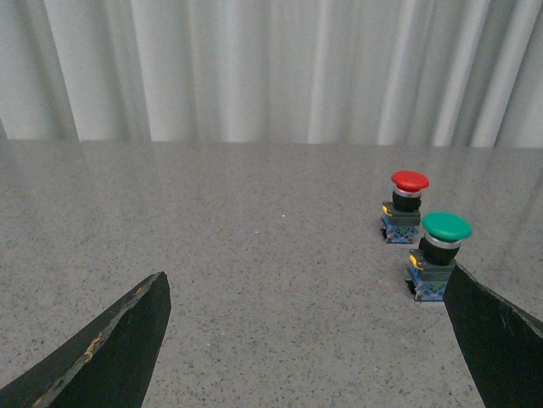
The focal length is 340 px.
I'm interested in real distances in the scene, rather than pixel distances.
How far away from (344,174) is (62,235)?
1.310 ft

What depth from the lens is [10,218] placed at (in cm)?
41.7

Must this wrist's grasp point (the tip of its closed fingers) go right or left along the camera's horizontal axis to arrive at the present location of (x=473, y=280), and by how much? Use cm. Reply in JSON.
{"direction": "right", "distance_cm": 4.6}

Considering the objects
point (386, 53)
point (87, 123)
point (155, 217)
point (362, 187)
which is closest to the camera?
point (155, 217)

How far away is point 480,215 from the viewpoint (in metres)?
0.436

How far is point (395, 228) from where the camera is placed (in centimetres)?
37.0

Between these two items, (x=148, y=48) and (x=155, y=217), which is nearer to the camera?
(x=155, y=217)

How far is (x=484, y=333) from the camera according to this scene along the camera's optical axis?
83 mm

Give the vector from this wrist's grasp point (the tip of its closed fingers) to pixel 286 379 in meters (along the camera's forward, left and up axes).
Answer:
(0.134, -0.002, -0.097)

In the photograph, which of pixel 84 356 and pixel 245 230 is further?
pixel 245 230

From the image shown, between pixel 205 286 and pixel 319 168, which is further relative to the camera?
pixel 319 168

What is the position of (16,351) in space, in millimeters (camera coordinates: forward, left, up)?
(252, 192, -107)

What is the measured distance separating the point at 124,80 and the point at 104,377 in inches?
27.33

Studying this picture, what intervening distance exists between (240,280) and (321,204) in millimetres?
179

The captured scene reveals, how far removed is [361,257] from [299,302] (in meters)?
0.095

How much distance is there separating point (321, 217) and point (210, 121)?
0.368m

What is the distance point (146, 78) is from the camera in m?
0.620

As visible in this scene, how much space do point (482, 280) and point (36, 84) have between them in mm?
795

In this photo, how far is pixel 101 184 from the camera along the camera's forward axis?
0.501m

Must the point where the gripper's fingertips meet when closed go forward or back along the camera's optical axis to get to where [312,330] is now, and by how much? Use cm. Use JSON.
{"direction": "forward", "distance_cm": 17.1}

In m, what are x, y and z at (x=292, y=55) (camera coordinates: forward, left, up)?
(0.615, -0.038, 0.279)

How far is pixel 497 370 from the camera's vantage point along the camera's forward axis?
8.0 centimetres

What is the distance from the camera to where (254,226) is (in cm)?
40.6

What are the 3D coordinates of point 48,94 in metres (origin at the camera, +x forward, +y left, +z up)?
(0.669, 0.444, 0.228)

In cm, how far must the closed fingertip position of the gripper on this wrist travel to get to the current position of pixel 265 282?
22.5

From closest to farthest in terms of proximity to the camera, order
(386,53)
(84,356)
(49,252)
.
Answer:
1. (84,356)
2. (49,252)
3. (386,53)

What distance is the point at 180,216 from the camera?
0.424 m
